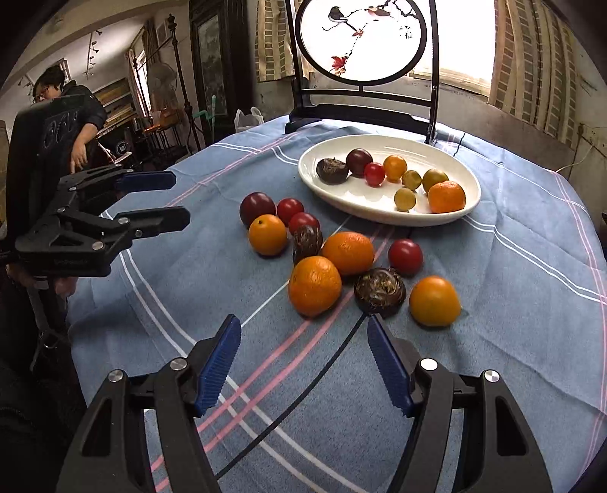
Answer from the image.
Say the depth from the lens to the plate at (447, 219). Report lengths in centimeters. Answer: 19.9 cm
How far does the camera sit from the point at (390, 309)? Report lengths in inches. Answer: 6.4 in
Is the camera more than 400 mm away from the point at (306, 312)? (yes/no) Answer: No
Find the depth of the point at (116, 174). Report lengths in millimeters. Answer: 149 mm
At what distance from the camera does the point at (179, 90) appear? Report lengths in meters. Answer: 1.587 m
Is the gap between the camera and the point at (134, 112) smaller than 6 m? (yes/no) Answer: Yes
